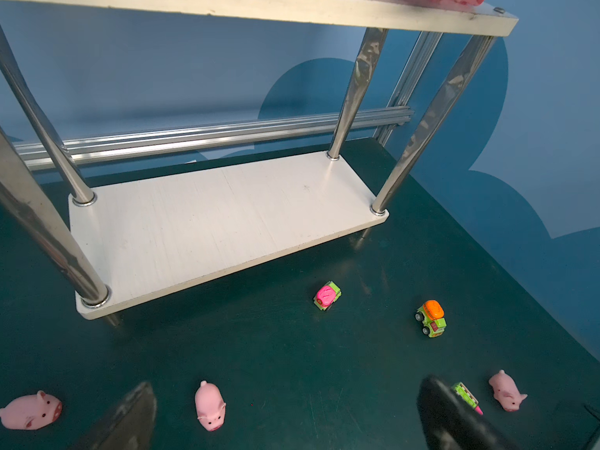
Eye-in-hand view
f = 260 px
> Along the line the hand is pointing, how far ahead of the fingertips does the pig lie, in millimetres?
133
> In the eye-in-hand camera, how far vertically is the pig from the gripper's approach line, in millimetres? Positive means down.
207
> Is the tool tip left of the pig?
no
